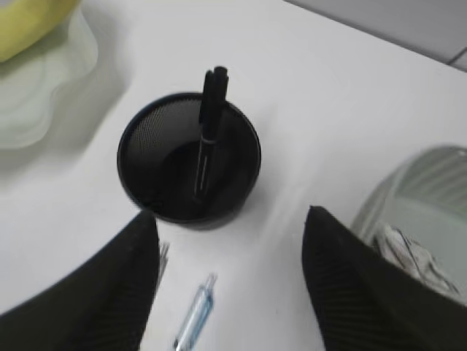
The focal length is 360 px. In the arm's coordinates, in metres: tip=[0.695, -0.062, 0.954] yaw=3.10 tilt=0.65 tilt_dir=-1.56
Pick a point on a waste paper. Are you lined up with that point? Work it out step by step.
Waste paper: pixel (408, 251)
Where the gripper would land if lowered vertically: (236, 241)
Offset right in the picture ≈ 0.125 m
Offset up in the picture ≈ -0.008 m
Picture right, in the arm's axes = (cos(yaw), sin(yaw)) = (cos(3.10), sin(3.10)) = (-0.999, 0.042)
Picture up, in the arm's axes = (-sin(yaw), cos(yaw)) = (-0.042, -0.999)
Move = offset right × picture right + offset up × picture up = 0.125 × (-0.999, 0.042) + (-0.008) × (-0.042, -0.999) = (-0.125, 0.013) m
Target = tip + move = (0.695, -0.062) + (-0.125, 0.013) = (0.570, -0.049) m
Distance to move = √((-0.125)² + 0.013²) = 0.126 m
Lined up (within 0.02 m)? 0.126 ≥ 0.02, so no
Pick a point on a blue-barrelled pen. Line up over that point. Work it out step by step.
Blue-barrelled pen: pixel (195, 311)
Where the gripper would land if lowered vertically: (236, 241)
Offset right in the picture ≈ -0.033 m
Offset up in the picture ≈ -0.051 m
Picture right, in the arm's axes = (cos(yaw), sin(yaw)) = (cos(3.10), sin(3.10)) = (-0.999, 0.042)
Picture up, in the arm's axes = (-sin(yaw), cos(yaw)) = (-0.042, -0.999)
Move = offset right × picture right + offset up × picture up = -0.033 × (-0.999, 0.042) + (-0.051) × (-0.042, -0.999) = (0.035, 0.050) m
Target = tip + move = (0.695, -0.062) + (0.035, 0.050) = (0.730, -0.012) m
Distance to move = √(0.035² + 0.050²) = 0.061 m
Lined up to begin with (within 0.02 m)? 0.061 ≥ 0.02, so no
